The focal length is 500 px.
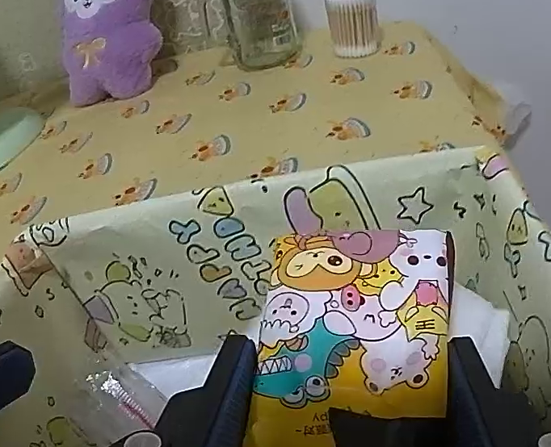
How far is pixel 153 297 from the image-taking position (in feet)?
0.678

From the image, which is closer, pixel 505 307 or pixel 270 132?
pixel 505 307

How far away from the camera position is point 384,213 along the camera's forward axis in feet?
0.599

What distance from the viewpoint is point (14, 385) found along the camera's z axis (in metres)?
0.138

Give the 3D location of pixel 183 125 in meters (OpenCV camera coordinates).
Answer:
(-0.092, -0.096, 0.480)

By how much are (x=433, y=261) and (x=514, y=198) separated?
0.151 ft

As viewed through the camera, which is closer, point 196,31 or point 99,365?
point 99,365

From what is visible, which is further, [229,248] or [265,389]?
[229,248]

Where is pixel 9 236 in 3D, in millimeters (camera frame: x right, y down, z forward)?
(-236, 11, 395)

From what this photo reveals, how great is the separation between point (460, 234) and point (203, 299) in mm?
108

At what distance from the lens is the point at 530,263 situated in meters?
0.133

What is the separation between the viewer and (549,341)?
12.0 centimetres

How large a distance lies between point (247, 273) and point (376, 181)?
2.49 inches

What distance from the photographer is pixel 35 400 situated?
6.56 inches

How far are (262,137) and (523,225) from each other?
0.305 m

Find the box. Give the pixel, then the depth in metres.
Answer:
(157, 266), 0.197 metres

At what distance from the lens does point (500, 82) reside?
67.0 centimetres

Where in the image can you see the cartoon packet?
(351, 315)

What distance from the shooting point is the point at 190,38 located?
65.3 cm
